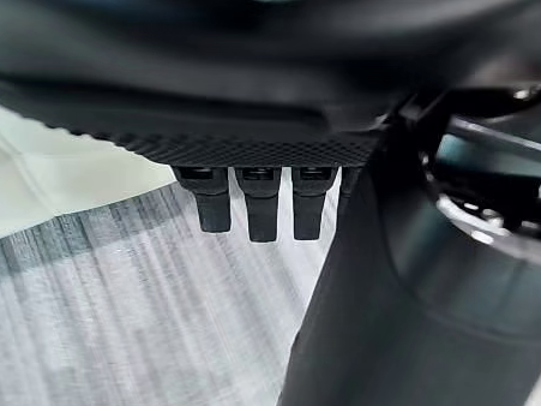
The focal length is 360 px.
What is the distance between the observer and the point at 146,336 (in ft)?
1.971

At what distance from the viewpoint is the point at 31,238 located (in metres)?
0.634

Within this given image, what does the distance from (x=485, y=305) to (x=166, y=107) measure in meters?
0.064

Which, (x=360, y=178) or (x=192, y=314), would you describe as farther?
(x=192, y=314)

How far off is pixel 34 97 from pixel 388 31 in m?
0.059

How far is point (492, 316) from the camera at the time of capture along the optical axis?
58mm

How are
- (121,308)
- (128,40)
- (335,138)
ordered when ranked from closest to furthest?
(128,40) → (335,138) → (121,308)

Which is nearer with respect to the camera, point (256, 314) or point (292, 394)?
point (292, 394)

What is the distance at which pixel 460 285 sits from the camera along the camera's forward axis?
5.9 cm

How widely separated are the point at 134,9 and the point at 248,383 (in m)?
0.623

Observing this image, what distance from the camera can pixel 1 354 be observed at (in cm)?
58.2

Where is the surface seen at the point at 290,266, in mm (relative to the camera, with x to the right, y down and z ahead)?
(37, 113, 647)

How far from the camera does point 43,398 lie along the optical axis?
0.568 meters

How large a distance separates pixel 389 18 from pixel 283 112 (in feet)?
0.076

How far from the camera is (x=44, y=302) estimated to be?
60.7 cm

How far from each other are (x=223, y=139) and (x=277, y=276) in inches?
22.95

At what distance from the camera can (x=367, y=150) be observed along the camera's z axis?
3.38 inches

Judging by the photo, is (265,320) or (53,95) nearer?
(53,95)

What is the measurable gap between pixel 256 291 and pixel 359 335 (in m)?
0.576

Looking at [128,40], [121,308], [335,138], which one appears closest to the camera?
[128,40]

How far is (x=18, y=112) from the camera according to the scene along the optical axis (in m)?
0.070

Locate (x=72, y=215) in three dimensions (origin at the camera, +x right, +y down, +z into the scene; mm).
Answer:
(-333, 21, 647)

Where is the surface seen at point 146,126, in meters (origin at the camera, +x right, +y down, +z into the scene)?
(-0.023, -0.014, 0.071)
